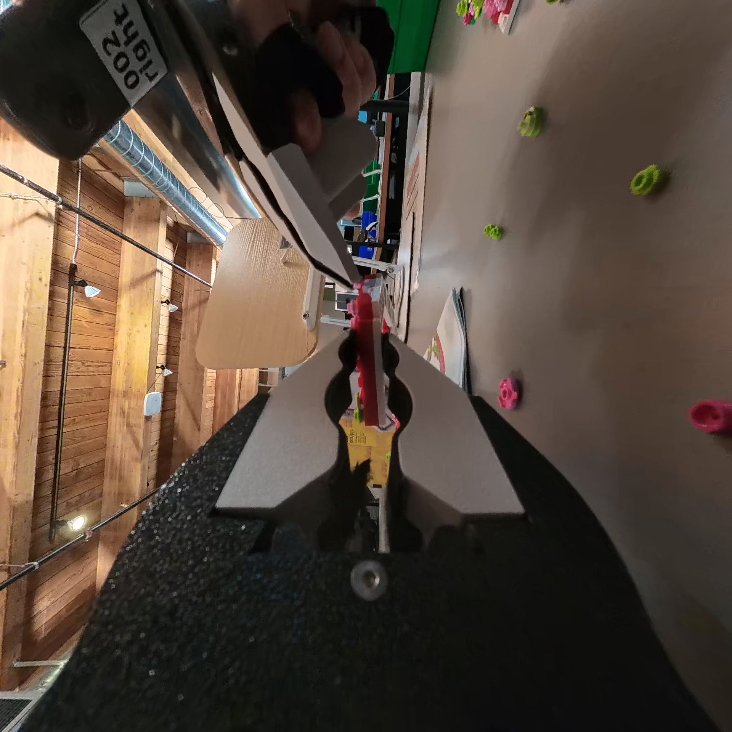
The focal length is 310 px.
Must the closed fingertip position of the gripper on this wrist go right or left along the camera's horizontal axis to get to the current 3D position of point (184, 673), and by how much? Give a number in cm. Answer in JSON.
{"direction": "left", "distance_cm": 2.4}

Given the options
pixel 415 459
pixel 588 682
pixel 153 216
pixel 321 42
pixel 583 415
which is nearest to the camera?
pixel 588 682

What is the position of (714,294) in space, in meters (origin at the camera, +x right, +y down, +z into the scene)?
(0.082, -0.017, 0.072)

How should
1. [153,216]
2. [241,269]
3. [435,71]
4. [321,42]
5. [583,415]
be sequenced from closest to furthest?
[583,415] → [321,42] → [435,71] → [241,269] → [153,216]

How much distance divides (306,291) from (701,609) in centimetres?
51.3

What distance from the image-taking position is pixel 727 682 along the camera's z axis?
0.065 metres

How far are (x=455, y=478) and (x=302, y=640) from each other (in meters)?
0.042

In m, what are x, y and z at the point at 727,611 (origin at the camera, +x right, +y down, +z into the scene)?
(0.077, 0.052, 0.066)

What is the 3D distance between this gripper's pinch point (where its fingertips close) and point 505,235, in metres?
0.106

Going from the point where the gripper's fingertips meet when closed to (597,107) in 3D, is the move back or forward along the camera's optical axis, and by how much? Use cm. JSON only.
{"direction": "back", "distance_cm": 3.8}

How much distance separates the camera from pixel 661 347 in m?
0.084

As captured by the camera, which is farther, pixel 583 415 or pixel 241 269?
pixel 241 269

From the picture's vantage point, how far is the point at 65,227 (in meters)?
2.664

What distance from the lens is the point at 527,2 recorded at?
17.3 cm

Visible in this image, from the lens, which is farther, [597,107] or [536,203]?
[536,203]

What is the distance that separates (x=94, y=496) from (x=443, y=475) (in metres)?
4.394

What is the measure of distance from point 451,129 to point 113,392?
409.4 centimetres

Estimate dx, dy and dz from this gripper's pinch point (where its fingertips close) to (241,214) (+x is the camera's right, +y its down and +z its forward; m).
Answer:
(-1.829, -2.218, 4.374)

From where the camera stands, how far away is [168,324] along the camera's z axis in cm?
419.4

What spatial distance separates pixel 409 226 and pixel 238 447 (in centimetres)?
53.7

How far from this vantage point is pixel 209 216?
3551mm

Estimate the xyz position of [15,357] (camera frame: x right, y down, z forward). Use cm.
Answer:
(-234.0, -5.7, 204.8)

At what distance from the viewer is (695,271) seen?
0.076m

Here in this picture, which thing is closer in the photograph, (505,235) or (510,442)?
(510,442)

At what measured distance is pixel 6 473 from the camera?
6.692 ft

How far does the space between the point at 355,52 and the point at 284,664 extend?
9.37 inches

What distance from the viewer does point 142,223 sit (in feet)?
10.873
